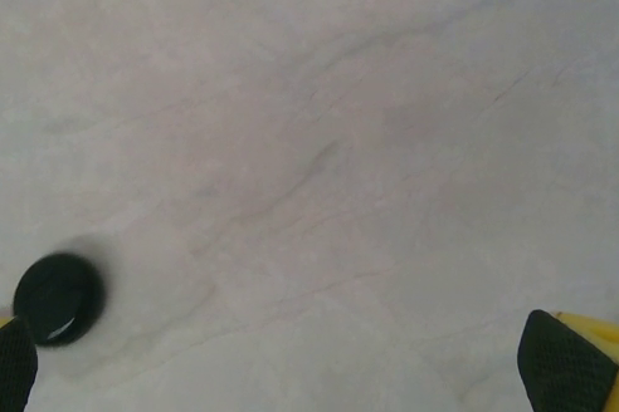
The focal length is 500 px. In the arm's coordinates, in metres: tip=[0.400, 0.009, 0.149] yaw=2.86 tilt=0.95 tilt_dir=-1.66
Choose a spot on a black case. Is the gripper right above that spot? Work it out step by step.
Black case: at (58, 298)
Where the gripper would land: (362, 375)
Error right in the image ≈ -0.148 m
Error up in the image ≈ 0.039 m
Image right, in the arm's axes = (cos(yaw), sin(yaw)) = (cos(2.86), sin(2.86)) = (-0.961, 0.278)
Image up, in the arm's axes = (-sin(yaw), cos(yaw)) = (-0.278, -0.961)
Move = error right × image right + error up × image up = -0.148 × (-0.961, 0.278) + 0.039 × (-0.278, -0.961) = (0.131, -0.079) m
New position = tip + move = (0.400, 0.009) + (0.131, -0.079) = (0.531, -0.070) m
Distance to move = √(0.131² + (-0.079)²) = 0.153 m
Lined up (within 0.02 m)? 0.153 ≥ 0.02, so no
